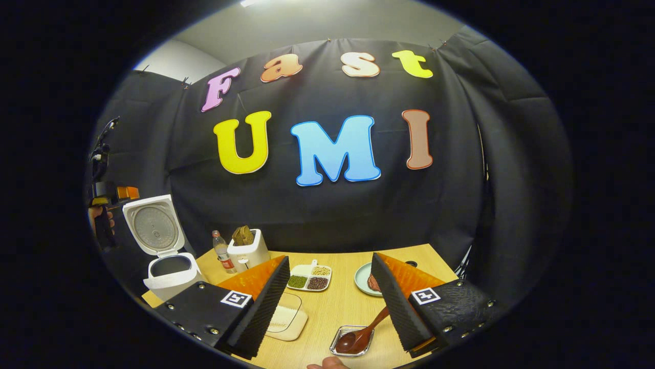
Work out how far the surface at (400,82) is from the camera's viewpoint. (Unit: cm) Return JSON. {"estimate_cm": 58.8}
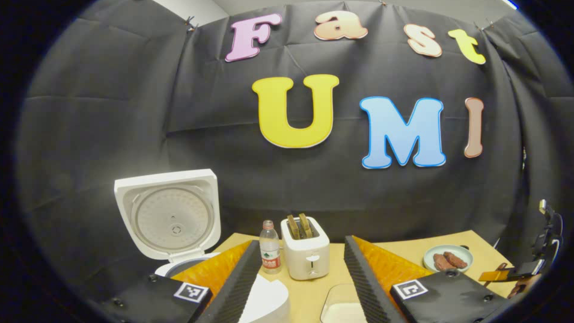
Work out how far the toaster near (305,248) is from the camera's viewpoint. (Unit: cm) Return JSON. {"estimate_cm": 51.7}
